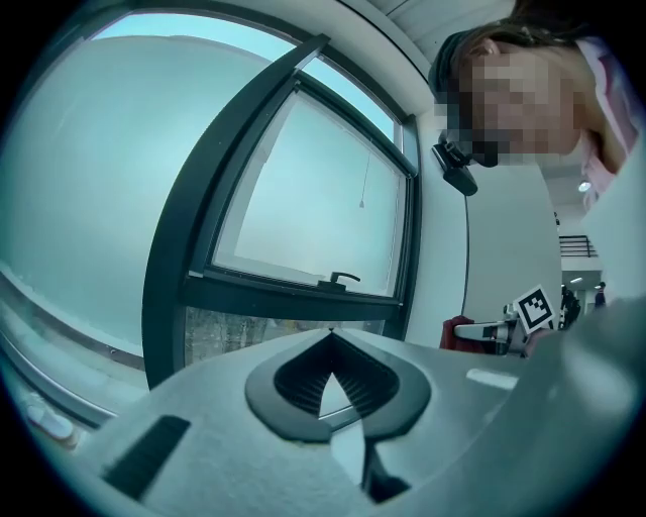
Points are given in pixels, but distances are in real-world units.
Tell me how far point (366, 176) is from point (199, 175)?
663mm

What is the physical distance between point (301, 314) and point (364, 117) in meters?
0.85

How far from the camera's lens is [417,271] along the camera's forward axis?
0.71 meters

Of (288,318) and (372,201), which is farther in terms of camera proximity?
(372,201)

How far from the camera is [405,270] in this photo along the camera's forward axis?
0.70 m

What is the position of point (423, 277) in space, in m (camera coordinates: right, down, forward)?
(0.489, 0.105, 0.694)

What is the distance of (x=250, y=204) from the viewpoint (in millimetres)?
408

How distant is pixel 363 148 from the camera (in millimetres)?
667

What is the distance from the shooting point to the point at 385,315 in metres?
0.64

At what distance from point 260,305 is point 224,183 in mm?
326

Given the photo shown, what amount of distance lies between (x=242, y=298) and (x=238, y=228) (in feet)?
0.64

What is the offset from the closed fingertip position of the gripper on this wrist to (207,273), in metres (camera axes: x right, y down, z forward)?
(-0.278, -0.016, 0.183)

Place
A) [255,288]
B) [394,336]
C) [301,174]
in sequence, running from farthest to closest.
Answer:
[394,336], [301,174], [255,288]

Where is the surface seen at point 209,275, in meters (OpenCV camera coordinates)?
(-0.266, 0.042, 0.295)

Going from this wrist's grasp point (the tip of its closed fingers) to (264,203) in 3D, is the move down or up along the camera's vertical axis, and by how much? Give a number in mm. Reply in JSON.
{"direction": "up", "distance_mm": 215}

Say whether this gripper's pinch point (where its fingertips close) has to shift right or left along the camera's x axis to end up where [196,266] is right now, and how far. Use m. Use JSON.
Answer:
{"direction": "left", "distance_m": 0.303}

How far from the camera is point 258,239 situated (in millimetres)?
423

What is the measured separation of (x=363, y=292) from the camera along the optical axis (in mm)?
649

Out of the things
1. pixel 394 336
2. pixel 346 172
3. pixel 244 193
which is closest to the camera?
pixel 244 193

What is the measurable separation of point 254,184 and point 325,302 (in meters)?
0.43

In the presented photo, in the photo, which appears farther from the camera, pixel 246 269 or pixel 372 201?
pixel 372 201

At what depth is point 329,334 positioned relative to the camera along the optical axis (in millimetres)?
98

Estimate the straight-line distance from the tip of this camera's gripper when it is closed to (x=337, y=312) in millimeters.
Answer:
411

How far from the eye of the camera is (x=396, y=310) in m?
0.69

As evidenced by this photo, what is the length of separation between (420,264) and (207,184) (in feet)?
2.96

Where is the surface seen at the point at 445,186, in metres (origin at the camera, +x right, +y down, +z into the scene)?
(0.669, -0.396, 0.687)
